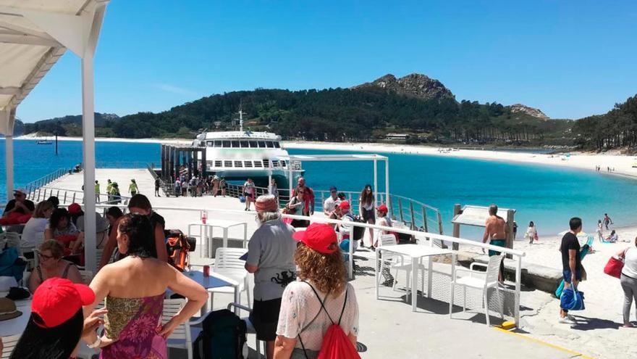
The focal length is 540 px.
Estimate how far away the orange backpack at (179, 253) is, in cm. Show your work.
Edge pixels: (176, 229), (182, 271)
Physical span ~ 39.4 cm
Span in the image = sqrt((182 - 176)**2 + (271 - 229)**2) = 42 px
Distance = focal length * physical span / span in the image = 540 * 39.4 / 42 = 506.6 cm
